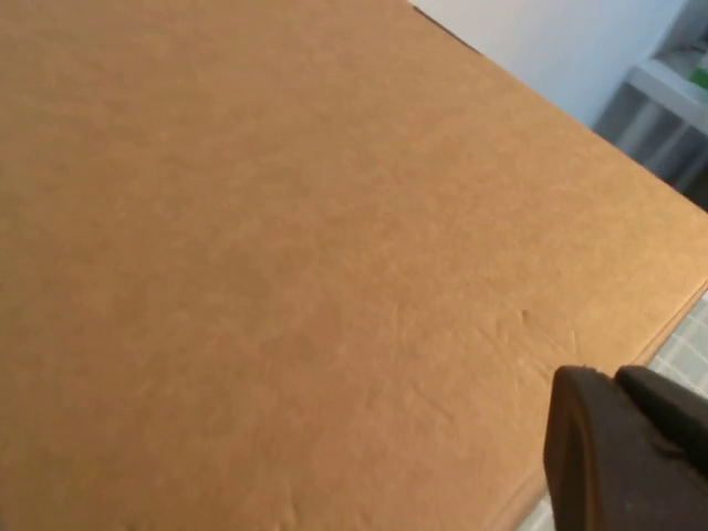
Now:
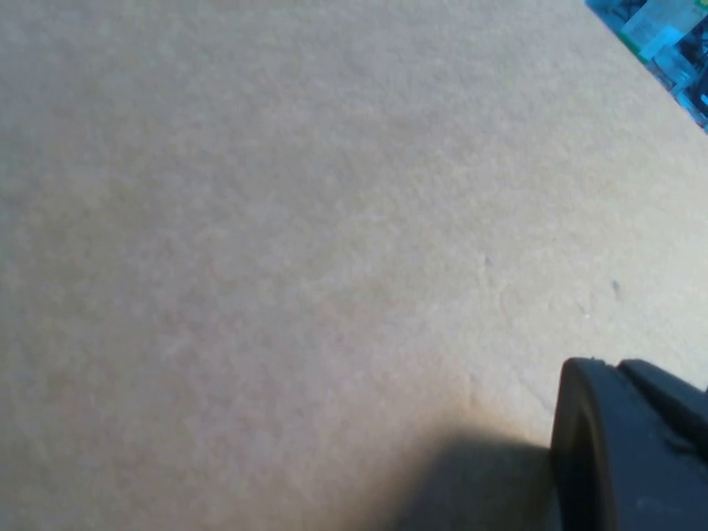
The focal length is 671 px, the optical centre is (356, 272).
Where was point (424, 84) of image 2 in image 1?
[358, 191]
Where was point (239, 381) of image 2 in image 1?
[193, 396]
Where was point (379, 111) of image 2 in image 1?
[317, 216]
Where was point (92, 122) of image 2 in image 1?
[110, 259]
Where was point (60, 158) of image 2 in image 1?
[91, 283]
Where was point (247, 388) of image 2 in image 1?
[198, 400]
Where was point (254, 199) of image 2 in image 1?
[213, 289]
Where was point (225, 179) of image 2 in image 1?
[193, 280]
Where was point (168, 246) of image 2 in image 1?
[153, 324]
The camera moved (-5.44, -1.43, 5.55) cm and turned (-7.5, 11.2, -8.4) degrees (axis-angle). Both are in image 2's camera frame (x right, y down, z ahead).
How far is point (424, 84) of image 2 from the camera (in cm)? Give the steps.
In image 1: (358, 191)
Lens distortion: small
Corrected for the turn = (358, 191) rotated by (7.5, -11.2, 8.4) degrees = (243, 89)
Shift in x = 243 − 424 = -181 px
Pixels from centre = 243 − 356 = -113 px
Depth = (focal length × move right − pixels from centre × move ahead) / shift = (671 × (-5.44) − (-113) × 5.55) / (-181) = (-3650.24 − (-627.15)) / (-181) = -3023.09 / (-181) = 16.7 cm
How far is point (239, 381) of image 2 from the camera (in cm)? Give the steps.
In image 1: (193, 396)
Lens distortion: small
Corrected for the turn = (193, 396) rotated by (7.5, -11.2, 8.4) degrees = (38, 276)
Shift in x = 38 − 239 = -201 px
Pixels from centre = 38 − 356 = -318 px
Depth = (focal length × move right − pixels from centre × move ahead) / shift = (671 × (-5.44) − (-318) × 5.55) / (-201) = (-3650.24 − (-1764.9)) / (-201) = -1885.34 / (-201) = 9.4 cm
